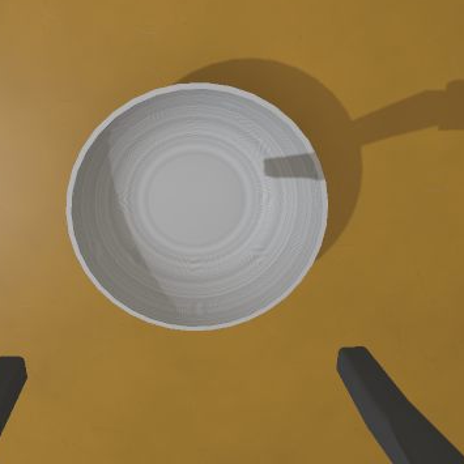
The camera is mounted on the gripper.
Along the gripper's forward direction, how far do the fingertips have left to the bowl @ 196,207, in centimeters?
Estimated 14.3 cm.
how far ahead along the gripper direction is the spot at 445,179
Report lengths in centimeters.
Approx. 14.3 cm.
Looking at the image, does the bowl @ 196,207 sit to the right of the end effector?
yes
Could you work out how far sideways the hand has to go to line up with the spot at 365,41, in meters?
I'd say 0.110 m to the right.
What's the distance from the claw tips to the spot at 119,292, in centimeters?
About 12.6 cm from the spot at 119,292.
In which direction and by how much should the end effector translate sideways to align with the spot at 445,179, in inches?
About 6.8 in to the right, I think.
